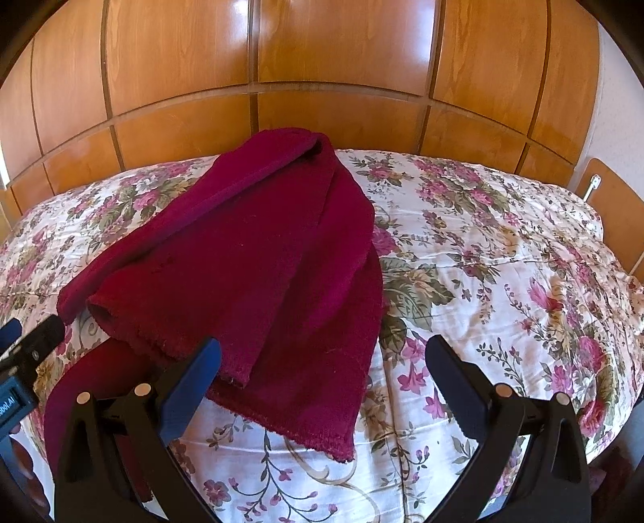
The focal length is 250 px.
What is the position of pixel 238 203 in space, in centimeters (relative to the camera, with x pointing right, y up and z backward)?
(-8.9, 7.0, -24.5)

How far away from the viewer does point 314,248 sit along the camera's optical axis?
0.739 feet

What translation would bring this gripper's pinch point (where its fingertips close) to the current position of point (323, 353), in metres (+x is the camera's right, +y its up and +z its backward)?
(0.000, -0.024, -0.042)

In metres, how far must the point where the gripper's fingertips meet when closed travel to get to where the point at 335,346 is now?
0.051

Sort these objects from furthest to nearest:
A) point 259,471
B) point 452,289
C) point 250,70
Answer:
point 250,70 > point 452,289 > point 259,471

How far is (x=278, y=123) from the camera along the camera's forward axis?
1.527 feet

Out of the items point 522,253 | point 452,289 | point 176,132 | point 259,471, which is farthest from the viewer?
point 176,132

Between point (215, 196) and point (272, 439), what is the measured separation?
0.229 m

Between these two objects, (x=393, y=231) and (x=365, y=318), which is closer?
(x=365, y=318)

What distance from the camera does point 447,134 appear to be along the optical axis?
48.5 cm

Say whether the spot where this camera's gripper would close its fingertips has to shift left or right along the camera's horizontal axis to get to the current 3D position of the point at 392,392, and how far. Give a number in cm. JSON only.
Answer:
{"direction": "right", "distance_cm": 5.3}

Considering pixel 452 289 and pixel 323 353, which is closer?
pixel 323 353

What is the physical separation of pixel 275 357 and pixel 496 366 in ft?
0.647

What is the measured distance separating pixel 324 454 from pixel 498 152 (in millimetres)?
768

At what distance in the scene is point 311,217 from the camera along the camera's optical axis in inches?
9.60

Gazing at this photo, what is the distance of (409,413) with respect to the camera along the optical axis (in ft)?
0.512

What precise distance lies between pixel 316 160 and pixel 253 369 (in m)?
0.268

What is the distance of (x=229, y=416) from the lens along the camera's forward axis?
0.491 ft

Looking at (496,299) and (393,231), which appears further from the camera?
(393,231)

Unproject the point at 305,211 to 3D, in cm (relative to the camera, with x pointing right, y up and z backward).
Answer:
(-1.7, 5.9, -24.6)

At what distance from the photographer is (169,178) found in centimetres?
41.0

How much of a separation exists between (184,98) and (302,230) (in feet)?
1.557

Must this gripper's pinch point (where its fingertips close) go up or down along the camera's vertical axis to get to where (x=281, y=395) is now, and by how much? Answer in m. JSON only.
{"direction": "down", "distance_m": 0.046}

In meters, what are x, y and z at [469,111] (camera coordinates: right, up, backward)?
(0.363, 0.390, -0.432)

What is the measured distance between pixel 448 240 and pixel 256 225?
0.237 m

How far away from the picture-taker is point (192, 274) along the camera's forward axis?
187mm

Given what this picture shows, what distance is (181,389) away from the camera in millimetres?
68
